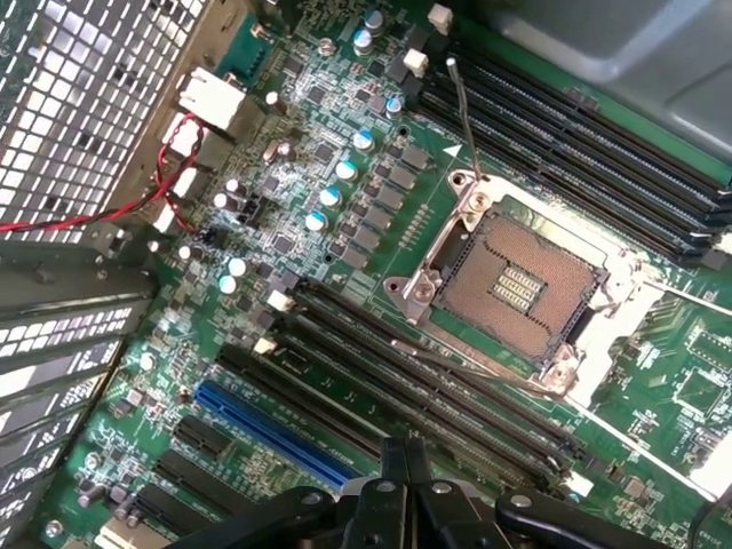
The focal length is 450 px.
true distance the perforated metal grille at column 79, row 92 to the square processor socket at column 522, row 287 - 18.3 centimeters
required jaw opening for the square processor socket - 5.8 centimeters
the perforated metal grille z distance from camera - 14.0 centimeters
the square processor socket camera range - 20.2 centimeters
